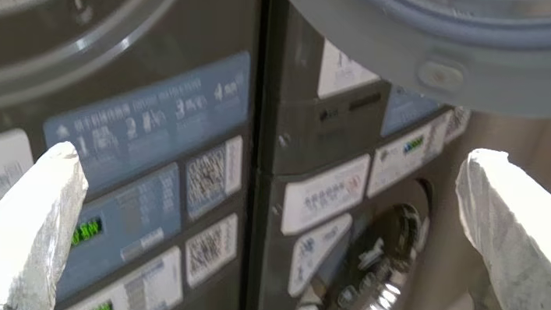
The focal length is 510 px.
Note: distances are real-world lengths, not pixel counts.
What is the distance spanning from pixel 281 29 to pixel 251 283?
471 mm

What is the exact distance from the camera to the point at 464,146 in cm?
137.2

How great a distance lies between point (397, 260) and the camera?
1389mm

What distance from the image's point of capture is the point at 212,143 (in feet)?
2.187

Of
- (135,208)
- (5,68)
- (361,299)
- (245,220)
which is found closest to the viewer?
(5,68)

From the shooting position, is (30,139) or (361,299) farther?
(361,299)

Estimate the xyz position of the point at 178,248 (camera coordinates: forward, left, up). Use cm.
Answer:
(68.7, 13.9, -13.1)

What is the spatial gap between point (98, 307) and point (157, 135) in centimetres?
23.1

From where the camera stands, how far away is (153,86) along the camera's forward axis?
55.0cm

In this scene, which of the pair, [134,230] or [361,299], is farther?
[361,299]

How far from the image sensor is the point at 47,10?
43.4 cm

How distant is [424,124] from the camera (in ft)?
3.598

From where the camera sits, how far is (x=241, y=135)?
714mm

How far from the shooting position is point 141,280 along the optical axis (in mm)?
646

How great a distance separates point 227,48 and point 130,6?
153 mm

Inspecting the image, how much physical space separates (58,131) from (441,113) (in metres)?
0.875

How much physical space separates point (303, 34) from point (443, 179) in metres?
0.795

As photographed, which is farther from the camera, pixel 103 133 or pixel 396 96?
pixel 396 96

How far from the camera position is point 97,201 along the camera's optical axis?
0.536m

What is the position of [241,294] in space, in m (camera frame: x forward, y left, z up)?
(0.896, 0.065, -0.254)

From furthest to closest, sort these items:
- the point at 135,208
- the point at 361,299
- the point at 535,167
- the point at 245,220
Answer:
the point at 535,167, the point at 361,299, the point at 245,220, the point at 135,208

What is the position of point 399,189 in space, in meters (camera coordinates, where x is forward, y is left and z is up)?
(1.142, -0.268, -0.079)

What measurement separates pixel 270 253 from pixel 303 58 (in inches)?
14.04
